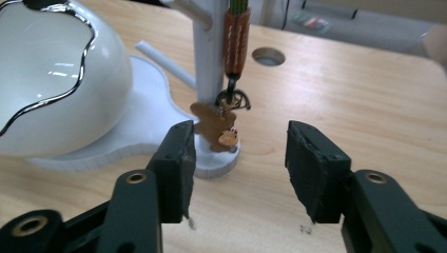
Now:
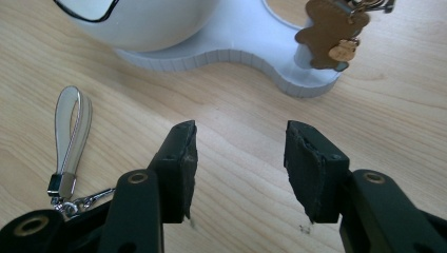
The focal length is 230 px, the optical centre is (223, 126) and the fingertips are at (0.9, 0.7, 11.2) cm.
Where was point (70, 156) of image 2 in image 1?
out of view
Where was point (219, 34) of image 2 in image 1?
[131, 131]
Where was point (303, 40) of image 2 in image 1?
[198, 131]
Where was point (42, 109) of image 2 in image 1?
out of view
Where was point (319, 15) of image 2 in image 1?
[202, 114]
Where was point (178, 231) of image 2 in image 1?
out of view
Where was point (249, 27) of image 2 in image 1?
[158, 123]
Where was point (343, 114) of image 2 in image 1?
[247, 187]
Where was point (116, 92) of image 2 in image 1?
[19, 200]
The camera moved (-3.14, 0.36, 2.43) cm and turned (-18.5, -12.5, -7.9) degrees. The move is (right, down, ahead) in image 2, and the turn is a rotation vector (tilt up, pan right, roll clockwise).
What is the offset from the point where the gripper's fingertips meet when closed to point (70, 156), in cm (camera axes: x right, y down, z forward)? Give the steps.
In image 1: out of view, so can't triangulate
Depth by eye: about 17.7 cm
Right of the camera: about -11.9 cm
Down from the camera: about 2.4 cm
From the fingertips = (right, down, depth) - fingertips = (-11.9, 2.4, 17.7) - (0.9, 0.7, 11.2) = (-12.8, 1.7, 6.5) cm
Between the fingers? no
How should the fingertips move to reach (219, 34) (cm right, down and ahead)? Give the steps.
In image 1: (131, 131)
Lens distortion: small
Corrected for the turn = (131, 131) rotated by (18.5, 12.5, 7.9) degrees = (188, 47)
Shift in x = 188 - 219 = -31 px
Pixels from centre = 188 - 223 = -35 px
Depth = (focal length * move right - pixels from centre * move ahead) / shift = (230 * (-3.14) - (-35) * 2.43) / (-31) = (-722.2 - (-85.05)) / (-31) = -637.15 / (-31) = 20.6 cm
Right of the camera = (x - centre x) * depth / focal length = (219 - 223) * 20.6 / 230 = -0.4 cm
Down from the camera = (y - centre y) * depth / focal length = (34 - 126) * 20.6 / 230 = -8.2 cm
From the fingertips = (right, down, depth) - fingertips = (-0.4, -8.2, 20.6) - (0.9, 0.7, 11.2) = (-1.3, -8.9, 9.4) cm
Between the fingers? no
